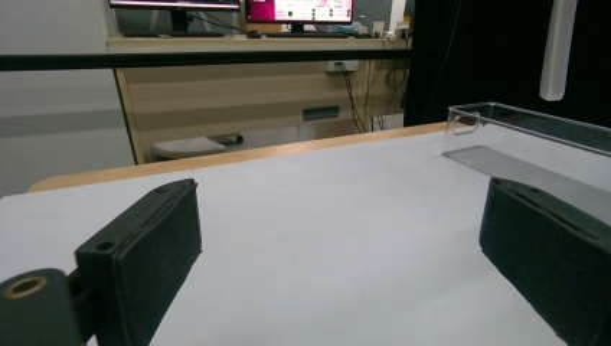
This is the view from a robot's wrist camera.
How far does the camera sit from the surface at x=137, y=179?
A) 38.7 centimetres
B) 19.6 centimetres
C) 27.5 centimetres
A)
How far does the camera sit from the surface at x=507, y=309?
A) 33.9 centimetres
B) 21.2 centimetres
B)
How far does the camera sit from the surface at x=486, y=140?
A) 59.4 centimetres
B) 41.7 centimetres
B)
